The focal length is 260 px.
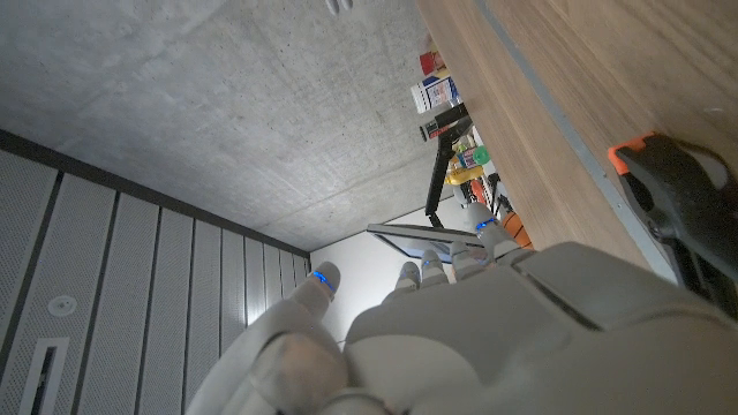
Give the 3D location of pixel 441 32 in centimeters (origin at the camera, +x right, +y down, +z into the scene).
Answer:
(16.1, -39.1, 58.0)

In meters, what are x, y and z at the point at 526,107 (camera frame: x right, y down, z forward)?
(0.189, -0.125, 0.309)

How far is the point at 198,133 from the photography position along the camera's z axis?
117.6 cm

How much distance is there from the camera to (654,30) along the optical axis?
0.140 meters

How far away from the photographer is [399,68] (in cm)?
114.0

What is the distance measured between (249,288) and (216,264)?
30.1cm

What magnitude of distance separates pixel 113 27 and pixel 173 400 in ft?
4.639

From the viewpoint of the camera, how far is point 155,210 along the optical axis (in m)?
1.404

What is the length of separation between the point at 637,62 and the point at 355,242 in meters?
2.470

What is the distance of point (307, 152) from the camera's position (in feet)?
4.748

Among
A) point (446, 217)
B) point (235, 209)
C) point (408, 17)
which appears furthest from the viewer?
point (446, 217)

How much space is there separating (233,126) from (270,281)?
48.88 inches

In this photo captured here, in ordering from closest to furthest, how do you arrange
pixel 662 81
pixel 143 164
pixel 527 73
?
pixel 662 81 < pixel 527 73 < pixel 143 164

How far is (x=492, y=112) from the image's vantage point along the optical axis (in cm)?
42.7

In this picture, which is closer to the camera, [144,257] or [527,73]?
[527,73]

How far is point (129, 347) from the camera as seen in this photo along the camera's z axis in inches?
44.47

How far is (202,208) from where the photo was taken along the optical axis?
1655 millimetres

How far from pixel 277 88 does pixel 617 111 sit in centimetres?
115.6

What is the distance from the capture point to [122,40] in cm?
82.4

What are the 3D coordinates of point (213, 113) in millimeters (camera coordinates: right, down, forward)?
(-678, -426, 1110)

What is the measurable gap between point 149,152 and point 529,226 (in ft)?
5.069

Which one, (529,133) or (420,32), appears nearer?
(529,133)

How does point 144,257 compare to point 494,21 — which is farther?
point 144,257
